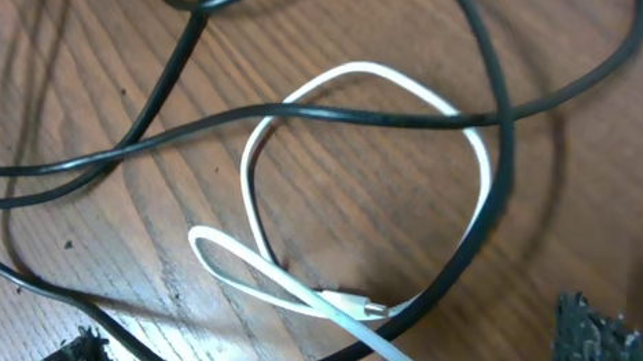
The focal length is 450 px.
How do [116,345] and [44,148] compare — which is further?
[44,148]

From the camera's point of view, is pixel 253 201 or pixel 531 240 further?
pixel 253 201

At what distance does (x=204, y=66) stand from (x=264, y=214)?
0.252 feet

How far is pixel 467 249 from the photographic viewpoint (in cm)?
16.2

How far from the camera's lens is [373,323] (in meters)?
0.164

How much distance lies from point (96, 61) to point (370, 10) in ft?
0.439

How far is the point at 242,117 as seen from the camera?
19.3cm

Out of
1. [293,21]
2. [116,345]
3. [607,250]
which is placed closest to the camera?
[607,250]

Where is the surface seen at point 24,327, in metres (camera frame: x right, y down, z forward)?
(-0.131, 0.065, 0.190)

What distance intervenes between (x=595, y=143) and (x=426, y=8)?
0.086 m

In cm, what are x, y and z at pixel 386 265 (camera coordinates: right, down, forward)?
(2.5, 3.2, 16.9)

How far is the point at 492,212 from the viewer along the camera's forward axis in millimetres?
165

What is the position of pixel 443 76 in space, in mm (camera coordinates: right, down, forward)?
(49, -42, 184)

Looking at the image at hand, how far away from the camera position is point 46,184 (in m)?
0.206

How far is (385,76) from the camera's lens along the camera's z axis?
188 millimetres

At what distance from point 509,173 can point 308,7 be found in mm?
113

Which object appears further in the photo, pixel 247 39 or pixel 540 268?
pixel 247 39

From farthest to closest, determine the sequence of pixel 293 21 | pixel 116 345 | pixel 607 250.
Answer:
pixel 293 21
pixel 116 345
pixel 607 250

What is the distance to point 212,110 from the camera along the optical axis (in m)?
0.200

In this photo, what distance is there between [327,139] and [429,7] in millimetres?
72

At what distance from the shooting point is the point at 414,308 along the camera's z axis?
160 mm

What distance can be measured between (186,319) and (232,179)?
0.061 metres

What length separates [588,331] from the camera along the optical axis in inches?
3.41
